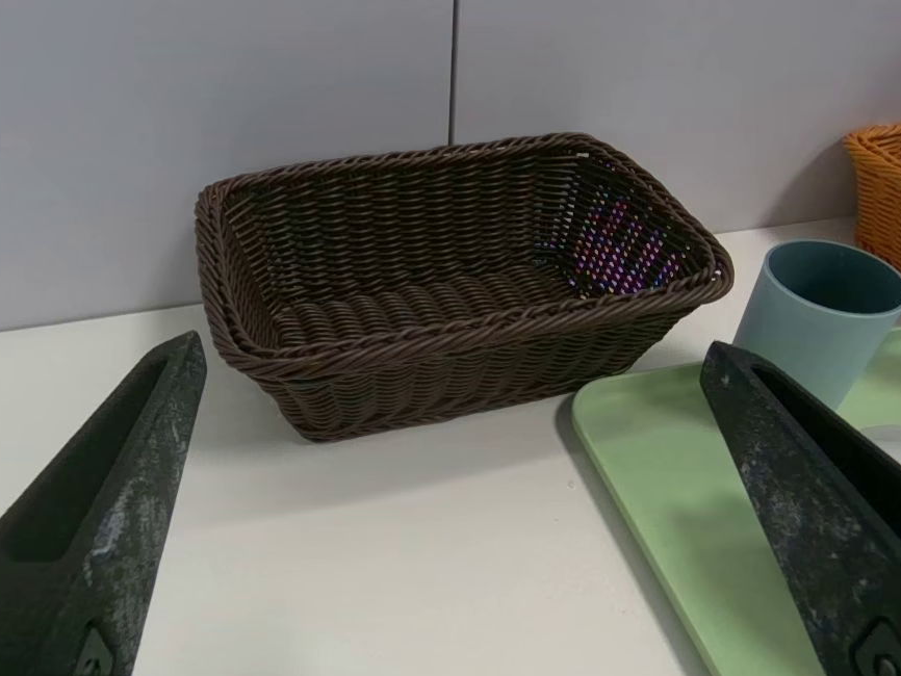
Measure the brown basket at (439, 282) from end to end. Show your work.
Actual size ≈ 29.4 cm
Endpoints: (209, 321), (706, 230)
Size in the image = √((706 − 209)² + (321 − 230)²) = 505 px
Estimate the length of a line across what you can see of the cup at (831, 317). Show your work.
Actual size ≈ 7.1 cm
Endpoints: (760, 271), (878, 348)
Size in the image = √((878 − 760)² + (348 − 271)²) = 141 px
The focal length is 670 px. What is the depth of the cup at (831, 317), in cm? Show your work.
Distance = focal length × actual size / size in the image = 670 × 7.1 / 141 = 33.7 cm
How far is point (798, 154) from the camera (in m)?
0.553
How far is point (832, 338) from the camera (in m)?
0.344
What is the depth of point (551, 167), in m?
0.496
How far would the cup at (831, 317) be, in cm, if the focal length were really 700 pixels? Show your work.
Distance = focal length × actual size / size in the image = 700 × 7.1 / 141 = 35.2 cm
